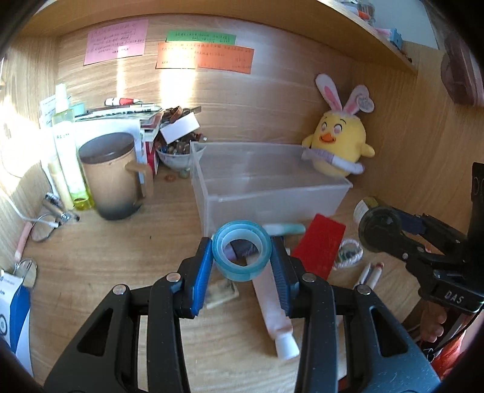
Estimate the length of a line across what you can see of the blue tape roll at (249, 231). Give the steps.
Actual size ≈ 4.0 cm
Opposite edges: (241, 220), (241, 281)
Apparent size = 281 − 220 = 61 px
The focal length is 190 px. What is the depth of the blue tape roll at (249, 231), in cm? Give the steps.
Distance from the camera = focal length × actual size / apparent size = 190 × 4.0 / 61 = 12.5 cm
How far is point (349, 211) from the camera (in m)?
0.351
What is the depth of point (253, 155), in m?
0.371
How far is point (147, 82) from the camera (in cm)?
30.4
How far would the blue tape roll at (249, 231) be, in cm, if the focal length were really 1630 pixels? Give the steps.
Distance from the camera = focal length × actual size / apparent size = 1630 × 4.0 / 61 = 106.9 cm
